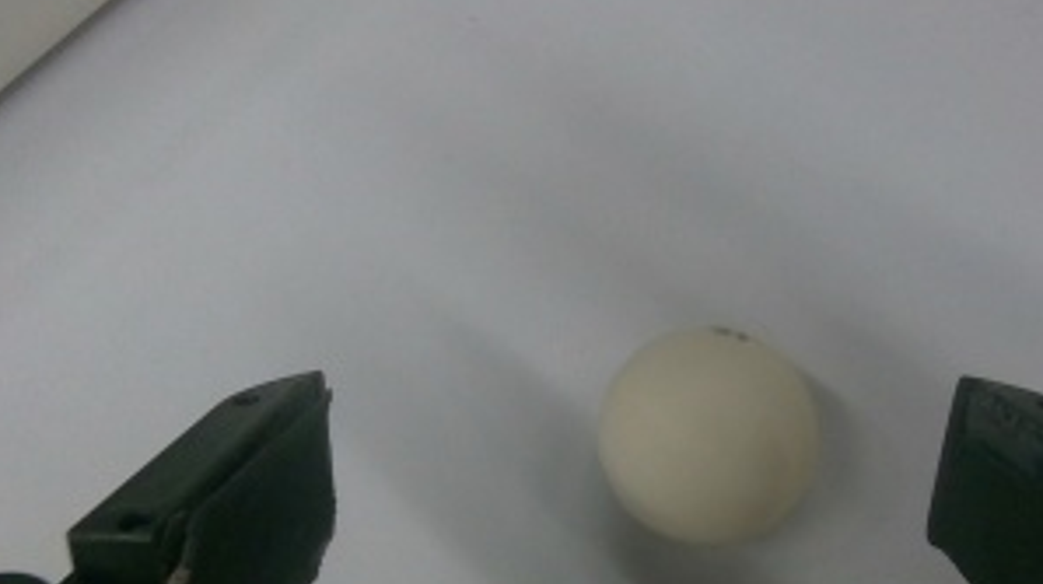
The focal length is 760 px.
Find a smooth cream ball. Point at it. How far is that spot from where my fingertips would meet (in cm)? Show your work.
Where the fingertips would meet: at (615, 421), depth ≈ 11.2 cm
Smooth cream ball: at (740, 463), depth ≈ 12.3 cm
Ahead = object depth - fingertip depth = 12.3 - 11.2 = 1.1 cm
Right of the fingertips ≈ 2.1 cm
Down from the fingertips ≈ 0.7 cm
Straight-line distance = √(ahead² + right² + down²) = √(1.1² + 2.1² + 0.7²) = 2.5 cm
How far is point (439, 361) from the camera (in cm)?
17.6
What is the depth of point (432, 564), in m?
0.160
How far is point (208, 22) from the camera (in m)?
0.222
